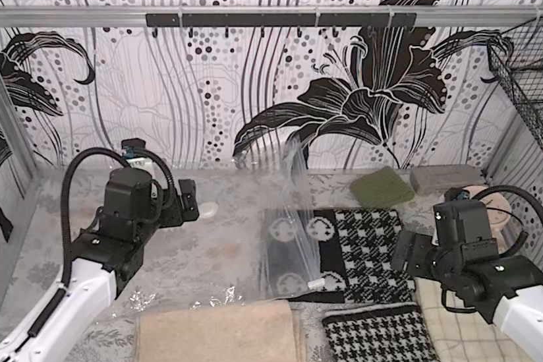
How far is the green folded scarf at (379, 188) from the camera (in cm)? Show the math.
Real size ≈ 14.5 cm
Edge pixels: (350, 193), (408, 183)
Size in the image = √((408 - 350)² + (193 - 183)²) = 59 px
Focal length ≈ 480 px
Distance from the camera = focal length · real size / size in the image = 480 · 14.5 / 59 = 118.0 cm
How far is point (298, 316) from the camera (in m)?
0.958
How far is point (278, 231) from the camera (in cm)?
106.3
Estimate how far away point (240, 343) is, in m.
0.902
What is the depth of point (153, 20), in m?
0.917
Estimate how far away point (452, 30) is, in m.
0.986
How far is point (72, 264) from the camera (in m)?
0.572
